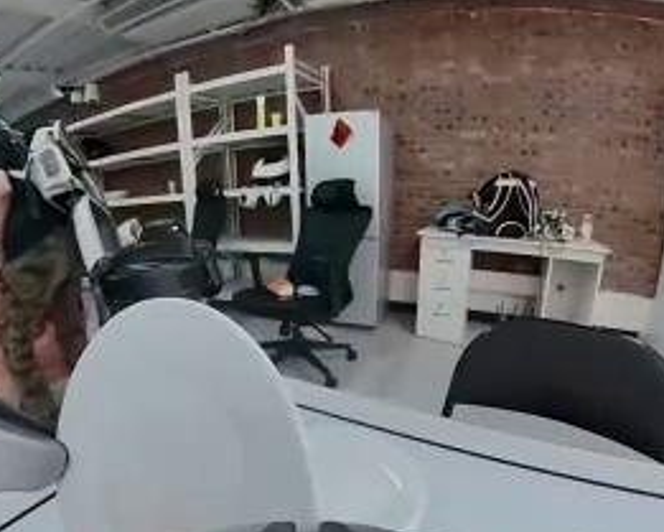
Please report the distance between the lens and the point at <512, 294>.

about 2.71 m

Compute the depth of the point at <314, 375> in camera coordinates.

about 2.04 m

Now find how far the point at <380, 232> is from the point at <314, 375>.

about 1.10 m

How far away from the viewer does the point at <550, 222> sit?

about 2.48 m

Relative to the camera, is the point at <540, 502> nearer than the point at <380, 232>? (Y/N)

Y

